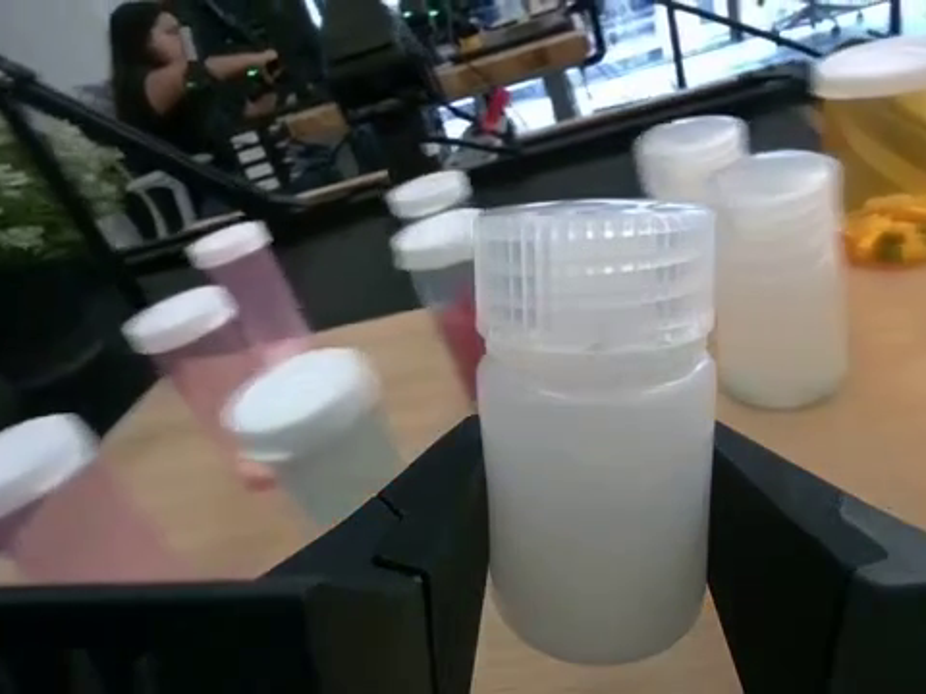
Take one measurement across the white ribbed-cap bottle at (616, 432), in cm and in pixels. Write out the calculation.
Real size ≈ 3.3 cm
Opposite edges: (483, 434), (713, 431)
Size in the image = √((713 - 483)² + (434 - 431)²) = 230 px
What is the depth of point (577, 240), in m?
0.077
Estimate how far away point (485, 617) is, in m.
0.140
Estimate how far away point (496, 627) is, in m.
0.137
